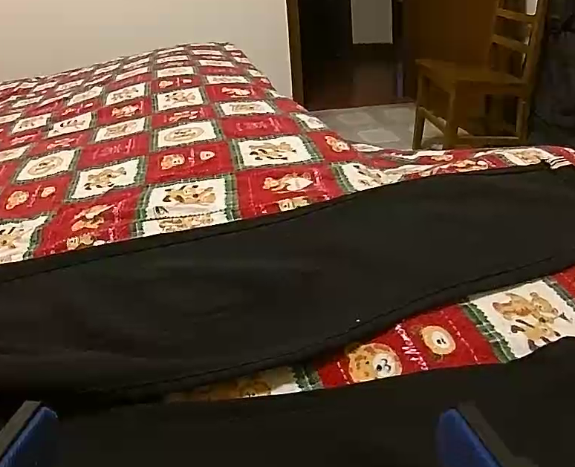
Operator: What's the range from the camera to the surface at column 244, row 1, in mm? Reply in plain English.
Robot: Measured from the camera, the surface at column 244, row 1 is 1943 millimetres away.
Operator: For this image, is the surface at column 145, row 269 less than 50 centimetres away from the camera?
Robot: yep
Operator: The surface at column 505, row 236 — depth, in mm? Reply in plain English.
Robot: The surface at column 505, row 236 lies at roughly 291 millimetres from the camera.
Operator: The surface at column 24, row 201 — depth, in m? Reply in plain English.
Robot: The distance from the camera to the surface at column 24, row 201 is 0.347 metres.
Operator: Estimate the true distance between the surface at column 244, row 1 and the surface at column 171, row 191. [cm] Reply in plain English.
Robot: As the crow flies, the surface at column 244, row 1 to the surface at column 171, row 191 is 193.2 centimetres.
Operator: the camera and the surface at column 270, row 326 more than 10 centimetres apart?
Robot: yep
